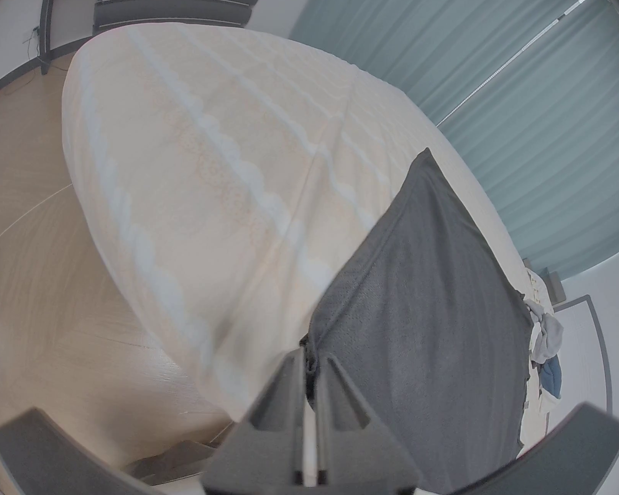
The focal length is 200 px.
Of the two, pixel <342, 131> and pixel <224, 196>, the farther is pixel <342, 131>.
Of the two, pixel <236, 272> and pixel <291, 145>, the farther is pixel <291, 145>.
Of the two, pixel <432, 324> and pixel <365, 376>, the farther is pixel <432, 324>.
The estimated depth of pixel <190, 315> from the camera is 8.3 cm.
